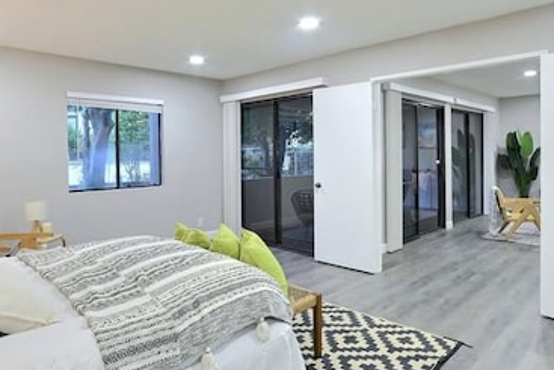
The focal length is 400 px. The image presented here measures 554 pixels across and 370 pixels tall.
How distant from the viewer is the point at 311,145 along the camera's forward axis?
16.4 ft

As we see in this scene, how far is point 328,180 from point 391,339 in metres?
2.17

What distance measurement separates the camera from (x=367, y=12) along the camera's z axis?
10.1 ft

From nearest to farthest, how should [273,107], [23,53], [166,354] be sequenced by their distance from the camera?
[166,354], [23,53], [273,107]

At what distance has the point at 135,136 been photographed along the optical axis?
204 inches

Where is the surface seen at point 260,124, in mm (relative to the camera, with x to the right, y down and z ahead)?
(-225, -884, 5659)

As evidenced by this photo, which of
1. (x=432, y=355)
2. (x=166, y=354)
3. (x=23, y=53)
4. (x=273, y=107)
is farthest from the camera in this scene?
(x=273, y=107)

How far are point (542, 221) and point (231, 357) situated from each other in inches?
102

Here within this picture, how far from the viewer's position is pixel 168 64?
484 centimetres

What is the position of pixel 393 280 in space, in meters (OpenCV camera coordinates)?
(1.18, 0.94, 4.04)

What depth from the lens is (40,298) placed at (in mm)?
1785

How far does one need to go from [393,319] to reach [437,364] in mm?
664

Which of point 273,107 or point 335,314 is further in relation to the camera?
point 273,107

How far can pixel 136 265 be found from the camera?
2.30m

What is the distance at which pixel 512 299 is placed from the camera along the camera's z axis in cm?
344

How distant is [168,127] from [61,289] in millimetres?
3576

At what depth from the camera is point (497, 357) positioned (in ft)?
8.31

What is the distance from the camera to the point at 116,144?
197 inches

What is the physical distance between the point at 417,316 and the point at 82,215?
3.73m

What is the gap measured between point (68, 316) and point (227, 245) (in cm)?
105

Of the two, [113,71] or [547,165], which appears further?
[113,71]

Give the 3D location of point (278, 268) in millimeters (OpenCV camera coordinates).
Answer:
(17, 513, 2553)

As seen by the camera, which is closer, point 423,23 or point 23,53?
point 423,23
